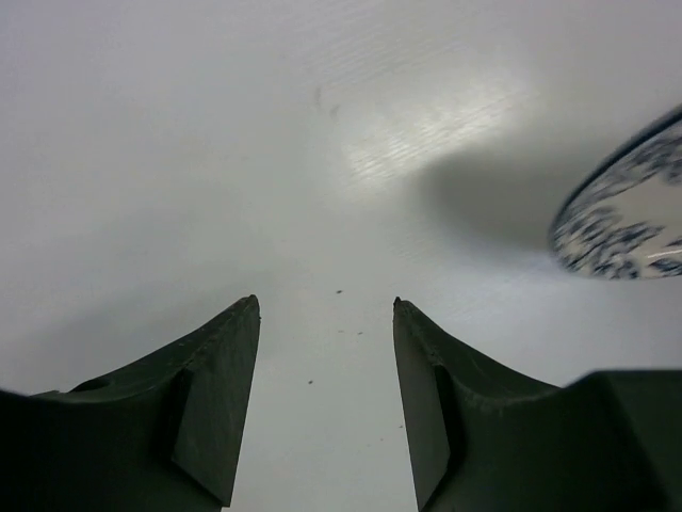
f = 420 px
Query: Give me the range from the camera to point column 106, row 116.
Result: 29.6 centimetres
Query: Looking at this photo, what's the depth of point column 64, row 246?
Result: 30.5 centimetres
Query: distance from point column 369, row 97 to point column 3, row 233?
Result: 28.6 centimetres
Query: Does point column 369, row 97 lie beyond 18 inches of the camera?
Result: no
